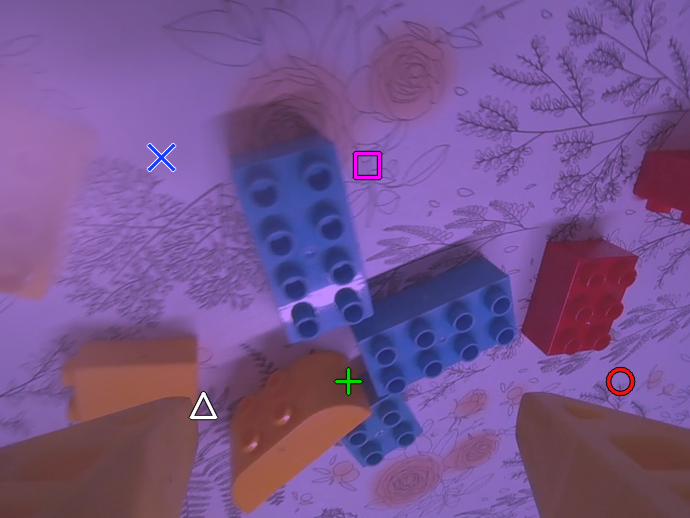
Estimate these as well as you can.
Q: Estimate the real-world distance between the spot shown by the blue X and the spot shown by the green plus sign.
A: 10.4 cm
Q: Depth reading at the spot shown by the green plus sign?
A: 16.4 cm
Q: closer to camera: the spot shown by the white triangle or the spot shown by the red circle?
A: the spot shown by the white triangle
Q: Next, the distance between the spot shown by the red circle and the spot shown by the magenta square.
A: 20.8 cm
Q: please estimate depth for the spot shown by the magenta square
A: 14.7 cm
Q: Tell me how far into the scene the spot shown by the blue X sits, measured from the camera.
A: 12.8 cm
